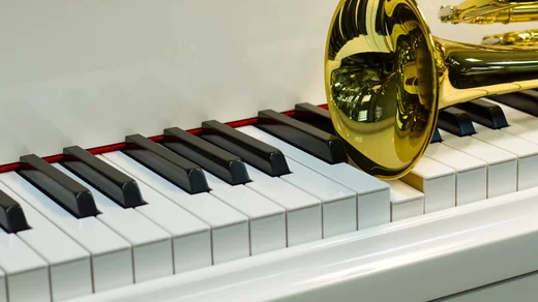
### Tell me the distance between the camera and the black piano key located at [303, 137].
0.887 meters

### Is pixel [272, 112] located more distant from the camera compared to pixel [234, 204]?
Yep

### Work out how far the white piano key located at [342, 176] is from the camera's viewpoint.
0.829 meters

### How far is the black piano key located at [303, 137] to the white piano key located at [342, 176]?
0.066 meters

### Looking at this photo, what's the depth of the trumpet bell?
0.883 meters

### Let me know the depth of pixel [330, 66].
0.893 meters

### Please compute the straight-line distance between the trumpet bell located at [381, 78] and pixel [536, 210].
0.128 meters

